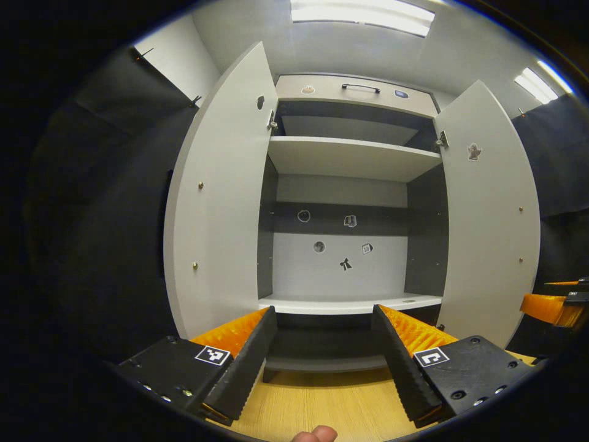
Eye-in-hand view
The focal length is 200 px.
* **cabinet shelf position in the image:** x=351, y=156
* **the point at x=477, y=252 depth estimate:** 25 centimeters
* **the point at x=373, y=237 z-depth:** 62 centimeters
